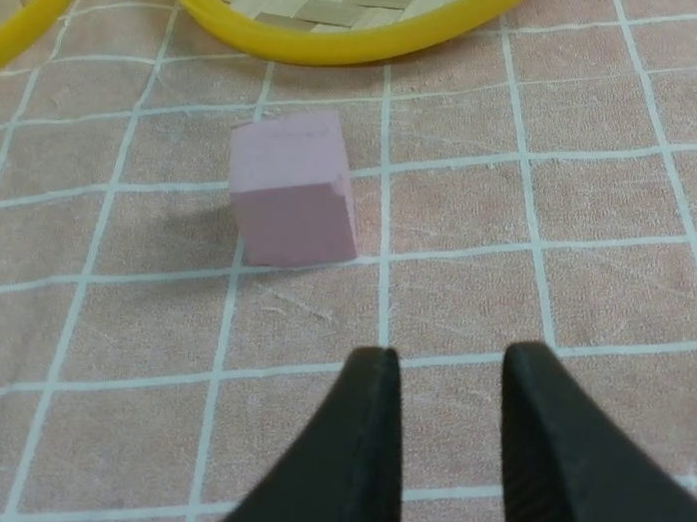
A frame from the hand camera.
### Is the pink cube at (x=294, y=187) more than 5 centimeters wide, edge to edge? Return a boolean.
False

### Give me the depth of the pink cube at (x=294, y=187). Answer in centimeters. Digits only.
26.5

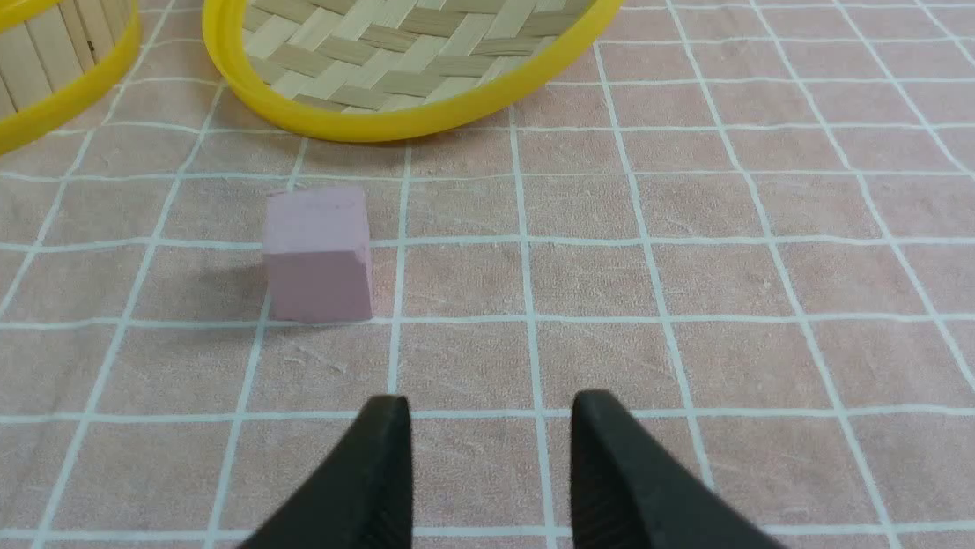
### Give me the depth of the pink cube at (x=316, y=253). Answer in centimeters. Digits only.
26.3

